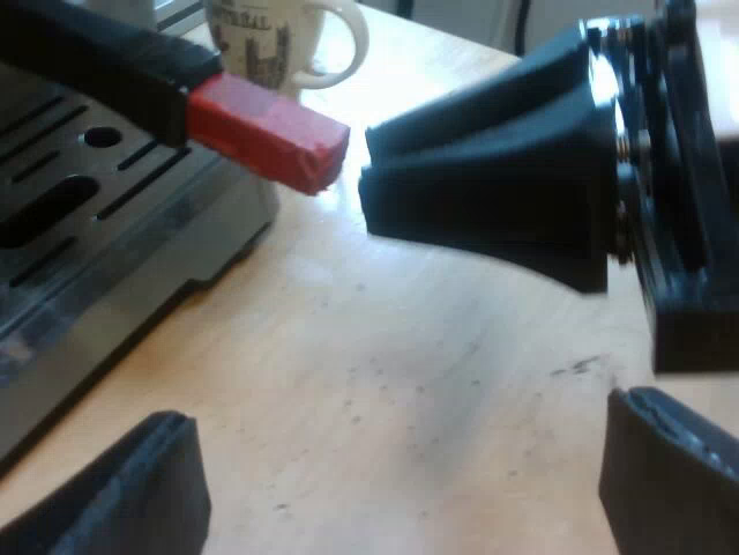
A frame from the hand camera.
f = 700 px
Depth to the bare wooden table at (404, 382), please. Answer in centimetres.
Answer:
approximately 33.4 centimetres
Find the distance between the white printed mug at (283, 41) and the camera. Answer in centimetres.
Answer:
approximately 42.8 centimetres
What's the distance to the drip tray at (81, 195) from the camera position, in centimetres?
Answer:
approximately 32.7 centimetres
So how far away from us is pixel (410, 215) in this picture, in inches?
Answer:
approximately 8.2 inches
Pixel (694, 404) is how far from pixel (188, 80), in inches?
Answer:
approximately 11.0 inches
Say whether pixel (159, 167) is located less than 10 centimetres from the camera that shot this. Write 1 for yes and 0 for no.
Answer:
0
